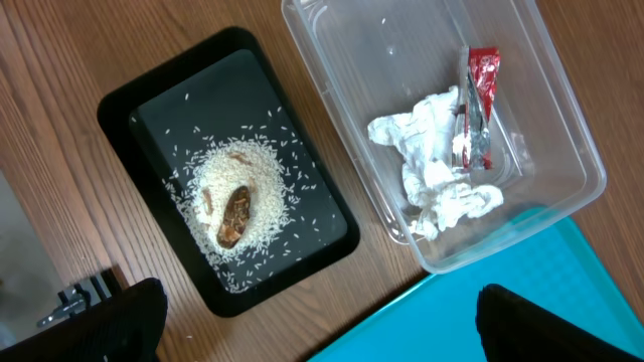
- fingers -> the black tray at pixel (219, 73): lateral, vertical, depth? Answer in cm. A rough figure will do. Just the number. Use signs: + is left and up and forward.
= (12, 2, 31)
